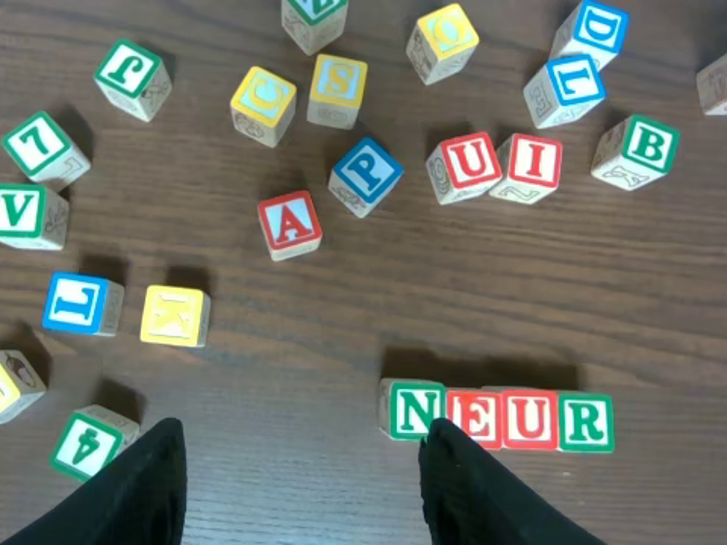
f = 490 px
Measure the sideways offset of the yellow-faced cube located at 173,315 from the jaws. Answer: left by 3 inches
How far forward of the tool tip is the yellow-faced cube located at 173,315, along the tool axis? Answer: approx. 6 inches
